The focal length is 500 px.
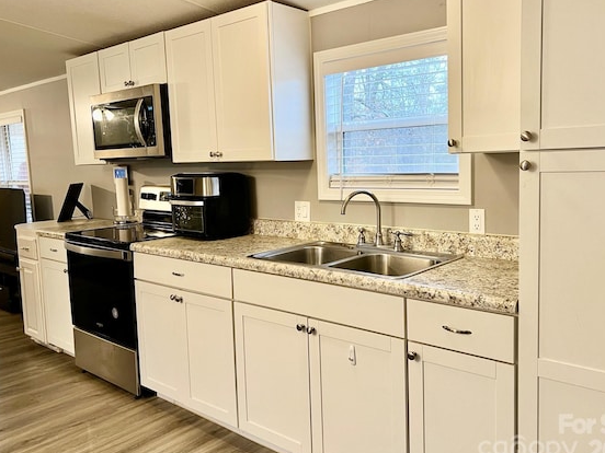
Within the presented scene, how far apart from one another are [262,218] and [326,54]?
1.04 metres

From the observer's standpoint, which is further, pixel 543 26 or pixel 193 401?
pixel 193 401

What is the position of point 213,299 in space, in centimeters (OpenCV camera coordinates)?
(-43, 35, 246)

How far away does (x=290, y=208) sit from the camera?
2.96 metres

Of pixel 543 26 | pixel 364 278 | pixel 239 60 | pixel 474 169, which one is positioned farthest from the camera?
pixel 239 60

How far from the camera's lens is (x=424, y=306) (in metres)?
1.70

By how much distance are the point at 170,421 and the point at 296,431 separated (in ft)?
2.96

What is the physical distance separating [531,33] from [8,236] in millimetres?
5219

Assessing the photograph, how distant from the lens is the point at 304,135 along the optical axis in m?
2.75

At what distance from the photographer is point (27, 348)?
13.2 ft

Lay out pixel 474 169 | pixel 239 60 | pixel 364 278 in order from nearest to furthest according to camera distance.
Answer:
pixel 364 278, pixel 474 169, pixel 239 60

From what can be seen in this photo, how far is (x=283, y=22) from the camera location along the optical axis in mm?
2567

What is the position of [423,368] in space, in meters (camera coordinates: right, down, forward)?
(0.42, 0.49, 1.73)

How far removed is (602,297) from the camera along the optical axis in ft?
4.36

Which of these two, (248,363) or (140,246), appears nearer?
(248,363)

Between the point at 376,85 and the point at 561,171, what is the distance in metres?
1.36

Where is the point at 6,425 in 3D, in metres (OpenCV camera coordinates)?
(-1.61, 1.08, 2.82)

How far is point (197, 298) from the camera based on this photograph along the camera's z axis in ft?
8.33

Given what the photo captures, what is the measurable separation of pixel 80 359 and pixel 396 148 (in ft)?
8.17

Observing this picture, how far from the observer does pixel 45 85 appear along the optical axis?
4780mm

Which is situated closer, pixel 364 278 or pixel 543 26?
pixel 543 26

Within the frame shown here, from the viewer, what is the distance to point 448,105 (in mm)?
1878

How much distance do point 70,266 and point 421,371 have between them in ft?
8.28
